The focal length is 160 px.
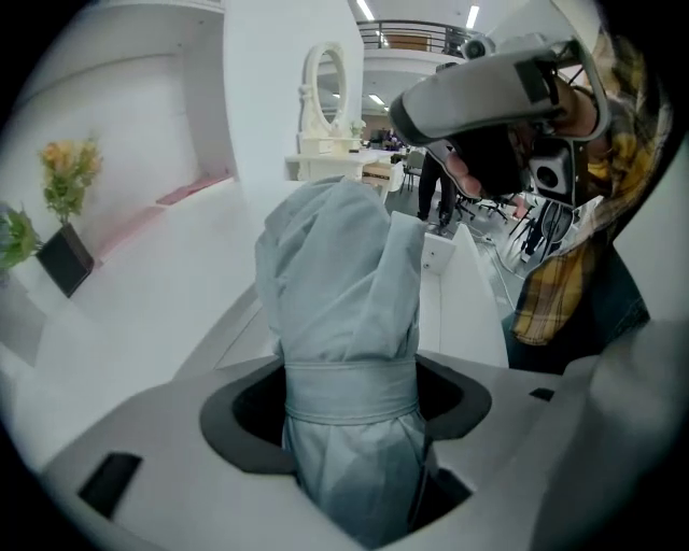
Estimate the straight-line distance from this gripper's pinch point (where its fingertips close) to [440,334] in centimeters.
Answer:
18.5

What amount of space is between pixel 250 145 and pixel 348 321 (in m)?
0.852

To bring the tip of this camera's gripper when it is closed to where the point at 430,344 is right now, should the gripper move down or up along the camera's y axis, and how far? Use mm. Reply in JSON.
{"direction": "down", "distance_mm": 51}

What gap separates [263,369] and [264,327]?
174 millimetres

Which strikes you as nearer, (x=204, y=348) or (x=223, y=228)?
(x=204, y=348)

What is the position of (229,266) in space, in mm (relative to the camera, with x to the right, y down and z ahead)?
(-107, -7, 131)

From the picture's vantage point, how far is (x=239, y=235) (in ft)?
0.553

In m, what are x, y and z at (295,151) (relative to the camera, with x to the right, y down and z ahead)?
(-0.303, -0.740, 0.814)

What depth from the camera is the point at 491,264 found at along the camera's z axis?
1577 mm

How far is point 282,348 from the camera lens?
8.9cm

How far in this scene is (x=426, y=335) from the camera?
22.4 centimetres

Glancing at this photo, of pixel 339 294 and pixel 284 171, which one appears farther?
pixel 284 171

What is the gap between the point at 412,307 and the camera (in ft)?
0.287

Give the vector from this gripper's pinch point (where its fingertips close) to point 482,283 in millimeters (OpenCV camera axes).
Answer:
(147, -43, 43)

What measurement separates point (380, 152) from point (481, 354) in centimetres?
150.0

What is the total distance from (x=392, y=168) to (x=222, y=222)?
0.905 m

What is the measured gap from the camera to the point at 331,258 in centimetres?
8.8

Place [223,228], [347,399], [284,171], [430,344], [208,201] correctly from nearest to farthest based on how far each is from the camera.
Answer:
1. [347,399]
2. [223,228]
3. [430,344]
4. [208,201]
5. [284,171]

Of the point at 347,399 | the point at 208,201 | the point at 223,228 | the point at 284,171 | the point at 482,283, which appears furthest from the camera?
the point at 284,171

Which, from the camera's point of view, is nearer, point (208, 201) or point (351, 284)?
point (351, 284)

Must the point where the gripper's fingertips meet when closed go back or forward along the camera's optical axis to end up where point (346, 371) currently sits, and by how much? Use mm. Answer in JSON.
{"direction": "back", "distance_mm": 38}

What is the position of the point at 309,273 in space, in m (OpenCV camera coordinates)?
(-0.020, 0.000, 0.088)

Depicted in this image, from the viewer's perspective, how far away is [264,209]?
222 mm

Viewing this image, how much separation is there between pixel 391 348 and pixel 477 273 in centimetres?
17.2

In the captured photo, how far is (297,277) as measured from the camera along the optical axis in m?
0.090

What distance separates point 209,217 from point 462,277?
1.311 ft

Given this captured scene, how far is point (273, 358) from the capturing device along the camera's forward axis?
8.7 centimetres
